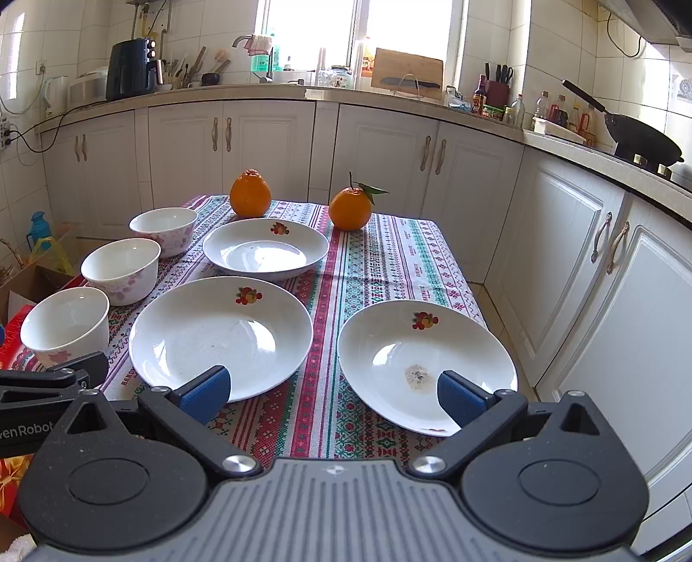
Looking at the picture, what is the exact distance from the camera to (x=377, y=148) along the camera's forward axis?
1.14 m

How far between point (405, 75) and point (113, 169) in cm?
150.7

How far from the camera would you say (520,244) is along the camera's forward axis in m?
1.10

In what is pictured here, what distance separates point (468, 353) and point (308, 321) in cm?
17.9

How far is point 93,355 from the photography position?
0.14 meters

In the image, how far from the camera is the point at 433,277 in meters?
0.49

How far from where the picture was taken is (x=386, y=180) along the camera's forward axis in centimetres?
120.5

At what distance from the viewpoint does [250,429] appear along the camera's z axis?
0.789 ft

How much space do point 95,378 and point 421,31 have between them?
6.374 feet

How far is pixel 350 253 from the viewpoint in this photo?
1.723ft

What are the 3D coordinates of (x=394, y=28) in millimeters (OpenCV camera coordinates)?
(319, -1440, 1260)

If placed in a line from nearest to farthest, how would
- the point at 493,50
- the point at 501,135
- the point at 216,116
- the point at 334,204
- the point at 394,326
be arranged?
1. the point at 394,326
2. the point at 334,204
3. the point at 501,135
4. the point at 216,116
5. the point at 493,50

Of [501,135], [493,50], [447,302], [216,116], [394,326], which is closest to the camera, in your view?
[394,326]

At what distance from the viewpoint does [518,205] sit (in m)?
1.11

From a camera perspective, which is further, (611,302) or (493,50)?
(493,50)

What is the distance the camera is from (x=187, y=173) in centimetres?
123.2

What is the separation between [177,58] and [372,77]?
3.629ft

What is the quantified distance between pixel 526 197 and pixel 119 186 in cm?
182.8

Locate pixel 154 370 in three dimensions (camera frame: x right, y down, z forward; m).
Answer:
(-0.164, 0.067, 0.256)

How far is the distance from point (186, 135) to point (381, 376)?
4.299 ft

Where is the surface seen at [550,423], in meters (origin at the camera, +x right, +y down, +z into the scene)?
(0.056, 0.033, 0.065)

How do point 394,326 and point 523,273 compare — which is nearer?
point 394,326

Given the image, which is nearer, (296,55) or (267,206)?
(267,206)
